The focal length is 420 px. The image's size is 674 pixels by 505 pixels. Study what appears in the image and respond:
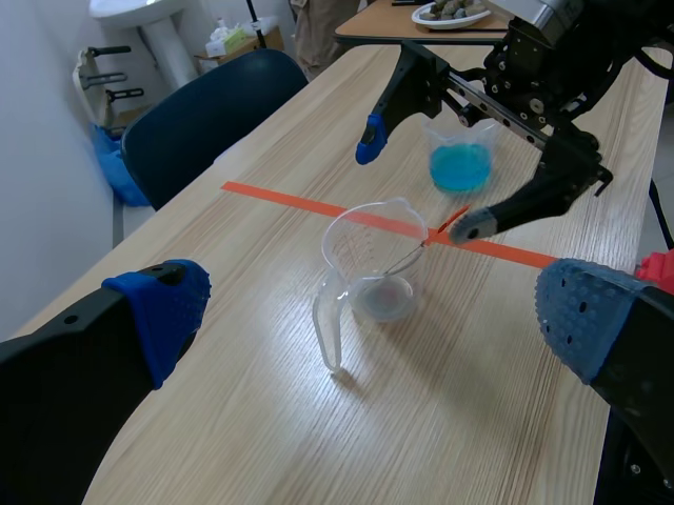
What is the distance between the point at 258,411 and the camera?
367mm

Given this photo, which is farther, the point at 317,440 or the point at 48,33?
the point at 48,33

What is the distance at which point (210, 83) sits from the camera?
77.3 centimetres

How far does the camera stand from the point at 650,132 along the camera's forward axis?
0.526 metres

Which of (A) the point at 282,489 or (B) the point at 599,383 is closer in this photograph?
(B) the point at 599,383

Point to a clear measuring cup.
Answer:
[373,263]

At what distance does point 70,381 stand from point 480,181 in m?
0.506

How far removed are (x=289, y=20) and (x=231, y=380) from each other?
2.502 meters

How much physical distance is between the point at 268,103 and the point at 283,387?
0.624m

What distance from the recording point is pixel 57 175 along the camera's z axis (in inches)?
56.16

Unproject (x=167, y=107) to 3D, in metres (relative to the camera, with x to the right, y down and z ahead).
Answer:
(-0.303, -0.270, 0.725)

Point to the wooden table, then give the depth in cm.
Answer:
(211, 420), 37.1 cm

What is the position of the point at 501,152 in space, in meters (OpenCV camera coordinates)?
(0.219, -0.147, 0.558)

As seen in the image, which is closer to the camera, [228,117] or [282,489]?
[282,489]

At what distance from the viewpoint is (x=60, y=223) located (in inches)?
51.18

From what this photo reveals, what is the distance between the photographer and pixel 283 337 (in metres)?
0.418

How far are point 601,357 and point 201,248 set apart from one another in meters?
0.512

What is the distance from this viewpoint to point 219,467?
0.339 m

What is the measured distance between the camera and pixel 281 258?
0.498m
